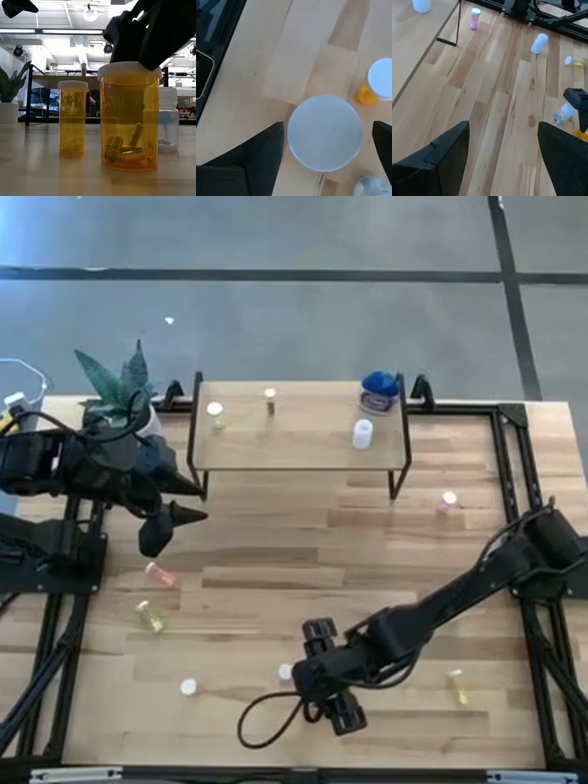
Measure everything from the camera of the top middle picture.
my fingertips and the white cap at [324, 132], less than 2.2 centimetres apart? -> Yes
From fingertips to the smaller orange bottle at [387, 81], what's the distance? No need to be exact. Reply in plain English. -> The distance separating the smaller orange bottle at [387, 81] from the fingertips is 5 centimetres.
